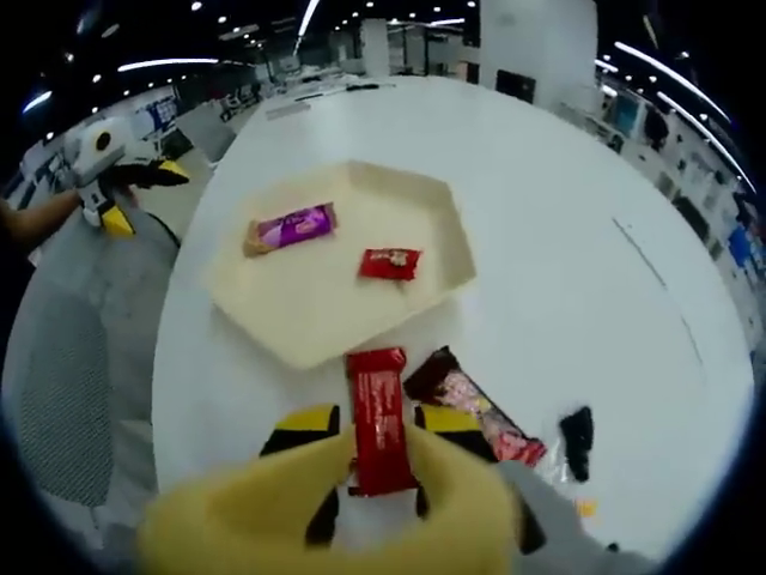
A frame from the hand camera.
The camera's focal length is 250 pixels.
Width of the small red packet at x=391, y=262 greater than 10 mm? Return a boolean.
True
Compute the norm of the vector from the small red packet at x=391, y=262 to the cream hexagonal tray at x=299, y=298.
I get 73 mm.
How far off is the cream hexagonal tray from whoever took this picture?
The depth is 181 mm.
